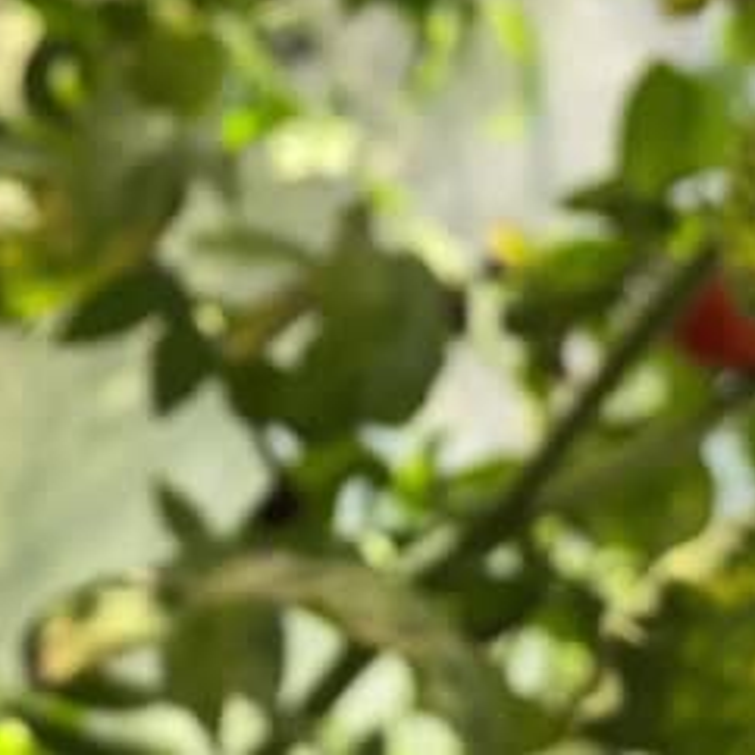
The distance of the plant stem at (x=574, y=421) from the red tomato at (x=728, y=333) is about 13.1 centimetres.
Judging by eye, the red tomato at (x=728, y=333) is 90.3 centimetres from the camera.
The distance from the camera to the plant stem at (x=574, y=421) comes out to 78.4 centimetres.
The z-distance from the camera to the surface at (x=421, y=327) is 76.8 centimetres.
